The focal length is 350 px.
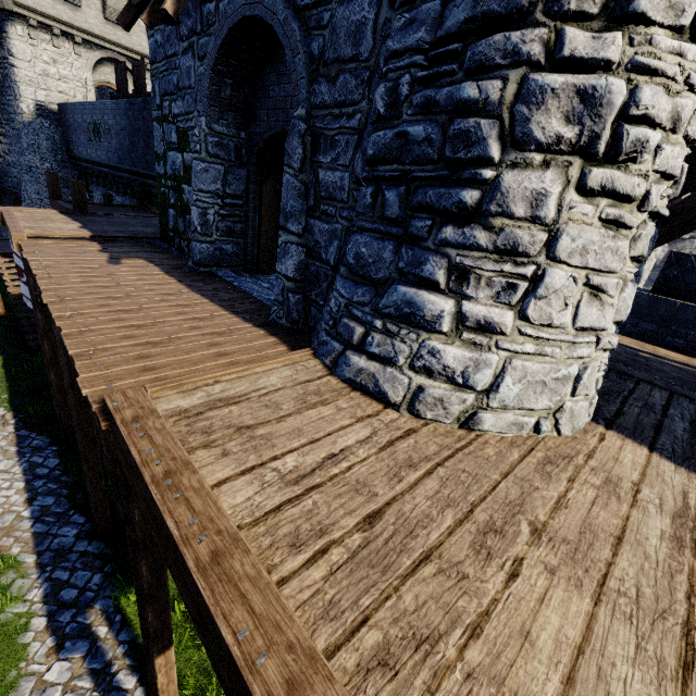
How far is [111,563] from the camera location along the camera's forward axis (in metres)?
7.46

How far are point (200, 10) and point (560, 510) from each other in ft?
29.5

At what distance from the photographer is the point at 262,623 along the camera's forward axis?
1674 mm

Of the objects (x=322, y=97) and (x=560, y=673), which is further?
(x=322, y=97)

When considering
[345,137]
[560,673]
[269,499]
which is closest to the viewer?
[560,673]

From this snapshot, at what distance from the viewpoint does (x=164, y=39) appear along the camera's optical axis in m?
7.31

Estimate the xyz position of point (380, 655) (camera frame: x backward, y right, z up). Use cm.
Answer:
(-166, 15, -147)

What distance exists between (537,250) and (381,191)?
1760mm

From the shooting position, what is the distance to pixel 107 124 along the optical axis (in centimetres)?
1573

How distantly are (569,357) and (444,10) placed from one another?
332cm

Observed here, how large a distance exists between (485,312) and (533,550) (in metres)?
1.89

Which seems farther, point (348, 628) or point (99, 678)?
point (99, 678)

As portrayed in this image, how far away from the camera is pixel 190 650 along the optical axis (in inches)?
248

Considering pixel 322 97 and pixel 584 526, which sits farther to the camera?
pixel 322 97

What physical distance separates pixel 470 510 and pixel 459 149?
2.99 m

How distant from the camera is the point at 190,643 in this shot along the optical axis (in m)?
6.31

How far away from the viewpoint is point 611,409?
4.41 meters

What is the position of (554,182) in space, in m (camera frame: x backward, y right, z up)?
(-2.79, 1.66, 1.33)

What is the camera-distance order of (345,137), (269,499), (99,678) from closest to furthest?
1. (269,499)
2. (345,137)
3. (99,678)

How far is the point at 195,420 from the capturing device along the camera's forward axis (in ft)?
9.78

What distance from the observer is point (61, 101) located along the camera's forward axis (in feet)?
65.2

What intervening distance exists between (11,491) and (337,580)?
10.8m

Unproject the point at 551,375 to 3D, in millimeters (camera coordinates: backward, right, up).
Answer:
(-3318, 1944, -264)
